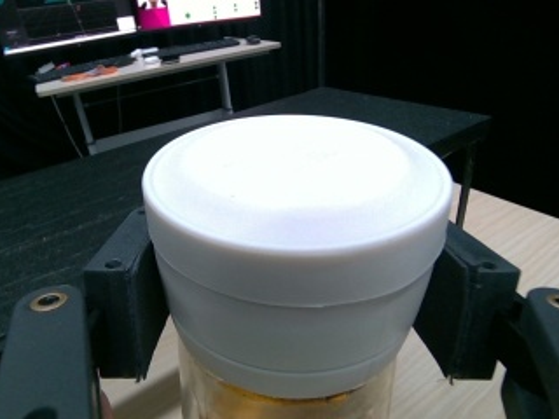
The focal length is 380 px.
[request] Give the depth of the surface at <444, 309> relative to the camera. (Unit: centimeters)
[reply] 8.0 cm
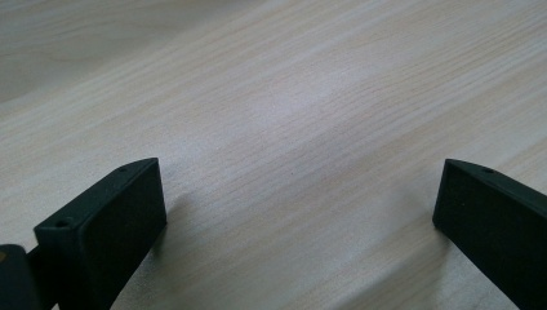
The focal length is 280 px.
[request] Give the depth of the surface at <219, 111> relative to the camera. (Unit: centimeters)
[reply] 16.9 cm
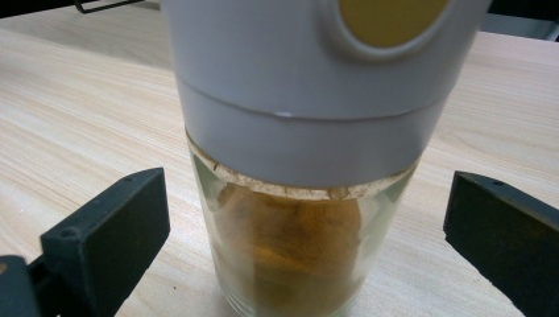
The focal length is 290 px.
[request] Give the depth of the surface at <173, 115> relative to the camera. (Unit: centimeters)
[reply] 26.2 cm
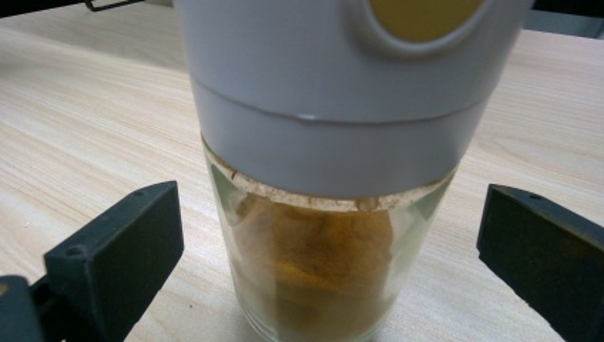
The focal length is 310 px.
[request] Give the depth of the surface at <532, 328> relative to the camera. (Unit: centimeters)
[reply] 13.8 cm
